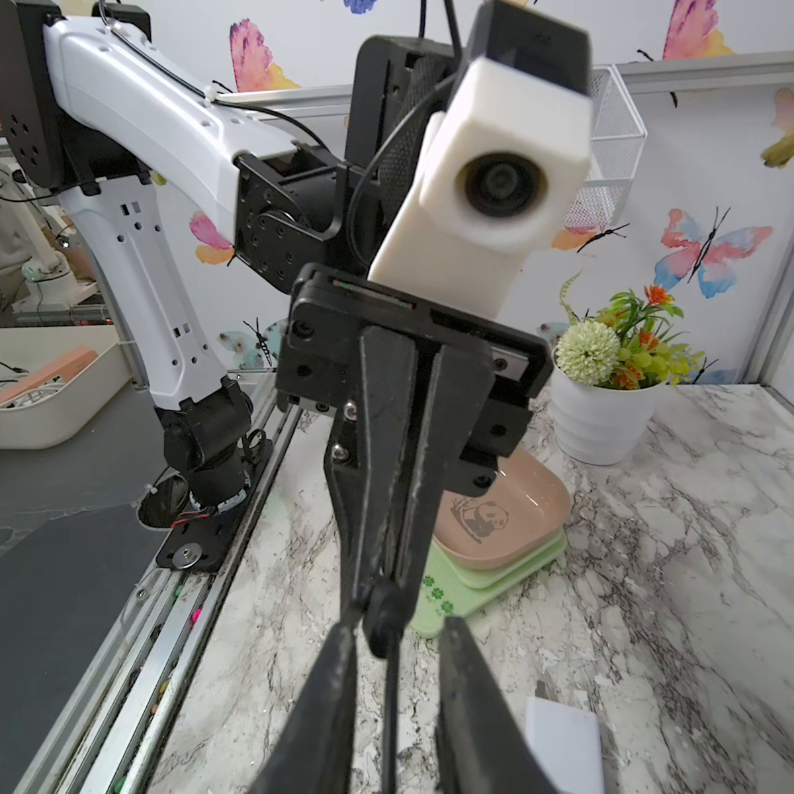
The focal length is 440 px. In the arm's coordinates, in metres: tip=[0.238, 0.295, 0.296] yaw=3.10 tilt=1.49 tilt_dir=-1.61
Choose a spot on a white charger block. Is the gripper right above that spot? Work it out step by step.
White charger block: pixel (561, 729)
Going straight down, the gripper lands at: (389, 667)
Offset right in the picture ≈ 0.111 m
Offset up in the picture ≈ 0.096 m (as if seen from straight overhead; perspective puts the point's pixel below the landing spot)
Picture right, in the arm's axes = (cos(yaw), sin(yaw)) = (cos(3.10), sin(3.10)) = (-0.999, 0.042)
Picture up, in the arm's axes = (-sin(yaw), cos(yaw)) = (-0.042, -0.999)
Move = offset right × picture right + offset up × picture up = 0.111 × (-0.999, 0.042) + 0.096 × (-0.042, -0.999) = (-0.115, -0.091) m
Target = tip + move = (0.238, 0.295) + (-0.115, -0.091) = (0.123, 0.204) m
Length of the move = √((-0.115)² + (-0.091)²) = 0.147 m
Lined up (within 0.02 m)? 0.147 ≥ 0.02, so no
